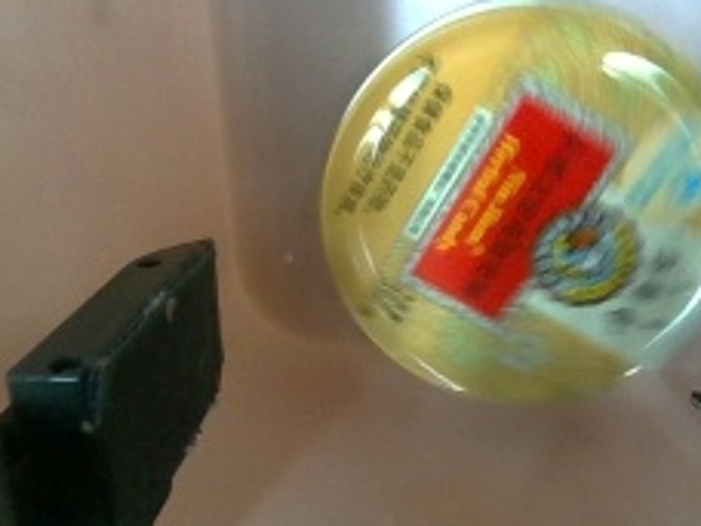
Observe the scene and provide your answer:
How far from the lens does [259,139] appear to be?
14.3cm

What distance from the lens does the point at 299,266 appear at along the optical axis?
0.506ft

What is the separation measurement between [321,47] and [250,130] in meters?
0.02

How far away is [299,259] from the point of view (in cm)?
15.4

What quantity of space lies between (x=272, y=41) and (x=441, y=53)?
3.5 cm

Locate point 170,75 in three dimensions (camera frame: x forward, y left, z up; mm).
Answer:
(140, 37, 39)

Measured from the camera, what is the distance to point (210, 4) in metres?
0.13

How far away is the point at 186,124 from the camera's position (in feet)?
0.47

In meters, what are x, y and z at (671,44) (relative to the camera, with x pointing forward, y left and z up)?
(0.116, -0.058, 0.040)

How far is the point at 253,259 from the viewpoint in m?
0.16

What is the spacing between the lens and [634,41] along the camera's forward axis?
11.5cm

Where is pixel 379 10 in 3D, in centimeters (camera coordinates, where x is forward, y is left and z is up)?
(12.6, -0.6, 4.8)

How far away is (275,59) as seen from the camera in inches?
5.31

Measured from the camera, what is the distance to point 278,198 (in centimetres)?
14.8

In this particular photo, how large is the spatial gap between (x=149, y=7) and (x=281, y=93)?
0.101 feet
